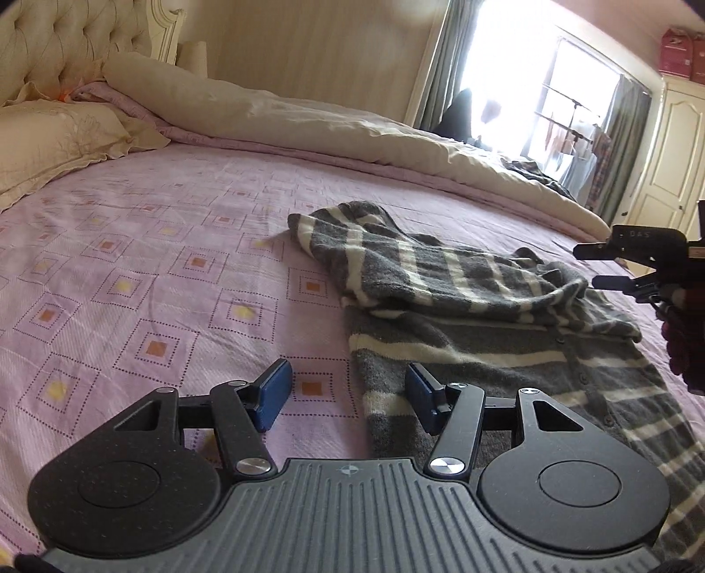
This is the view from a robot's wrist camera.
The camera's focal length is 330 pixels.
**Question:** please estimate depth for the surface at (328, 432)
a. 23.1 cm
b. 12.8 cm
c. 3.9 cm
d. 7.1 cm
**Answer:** b

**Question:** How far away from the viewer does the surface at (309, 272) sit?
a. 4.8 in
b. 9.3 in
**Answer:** b

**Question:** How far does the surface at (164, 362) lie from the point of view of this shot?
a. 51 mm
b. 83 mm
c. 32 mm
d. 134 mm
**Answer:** d

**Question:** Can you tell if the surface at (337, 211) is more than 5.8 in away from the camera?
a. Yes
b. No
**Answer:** a

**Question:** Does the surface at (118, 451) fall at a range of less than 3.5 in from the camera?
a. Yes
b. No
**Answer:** a

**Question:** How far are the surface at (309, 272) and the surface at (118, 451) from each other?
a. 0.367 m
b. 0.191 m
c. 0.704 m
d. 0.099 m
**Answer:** b

